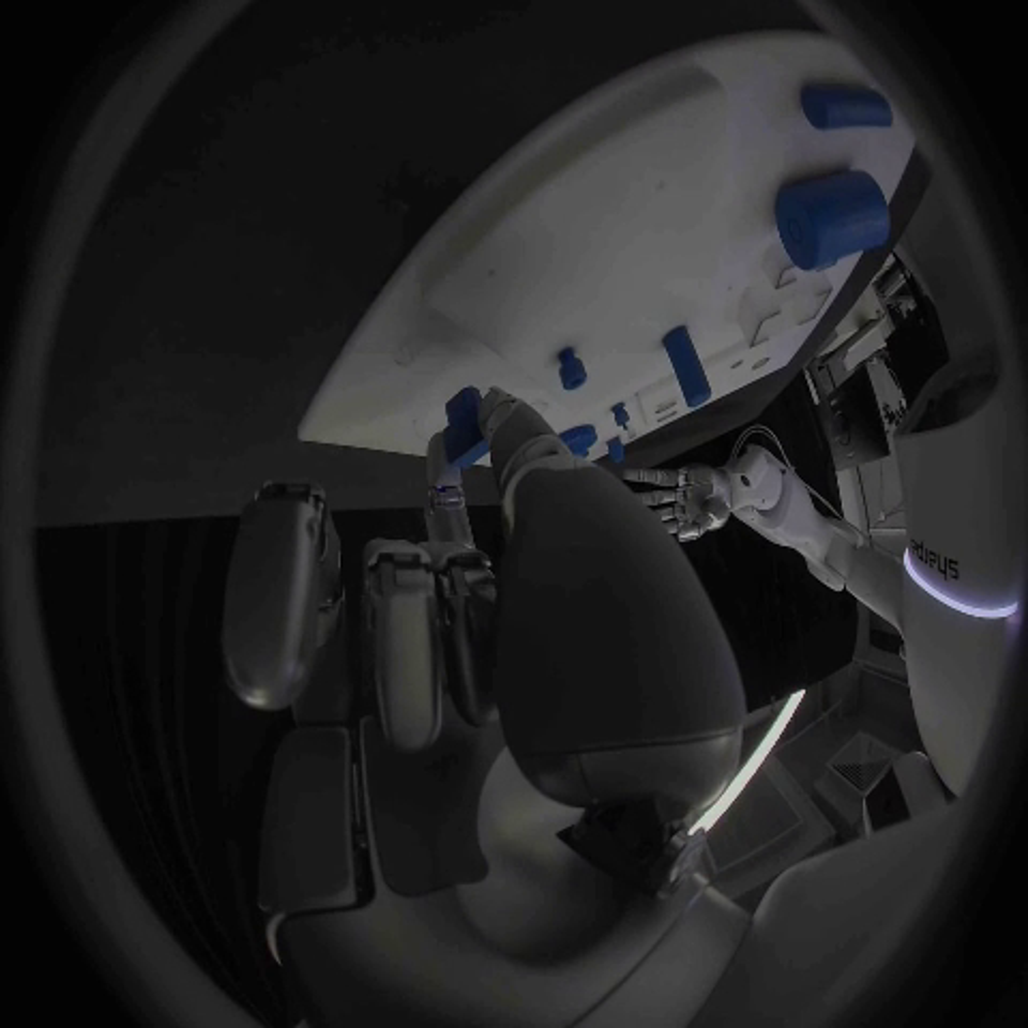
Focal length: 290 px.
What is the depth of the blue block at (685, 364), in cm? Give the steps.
Actual size ≈ 3.7 cm
Endpoints: (673, 331), (701, 403)
Size in the image = √((701 - 673)² + (403 - 331)²) = 77 px
Distance = focal length · actual size / size in the image = 290 · 3.7 / 77 = 13.9 cm
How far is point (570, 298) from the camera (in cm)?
10.3
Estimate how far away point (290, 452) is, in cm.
16.0
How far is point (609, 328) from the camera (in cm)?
12.7
